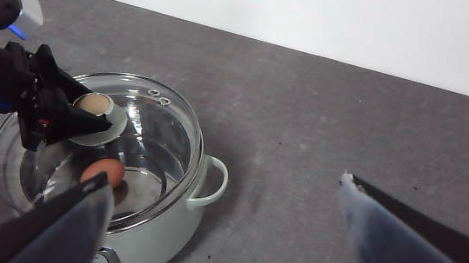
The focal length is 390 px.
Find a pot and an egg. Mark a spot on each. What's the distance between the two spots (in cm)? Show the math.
Pot: at (159, 200), depth ≈ 43.5 cm
Egg: at (114, 168), depth ≈ 52.8 cm
Gap in the image plane ≈ 8.0 cm
Depth gap = 52.8 − 43.5 = 9.3 cm
Distance = √(gap in the image plane² + depth gap²) = √(8.0² + 9.3²) = 12.3 cm
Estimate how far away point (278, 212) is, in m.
0.588
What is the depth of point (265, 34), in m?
0.901
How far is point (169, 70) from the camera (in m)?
0.815
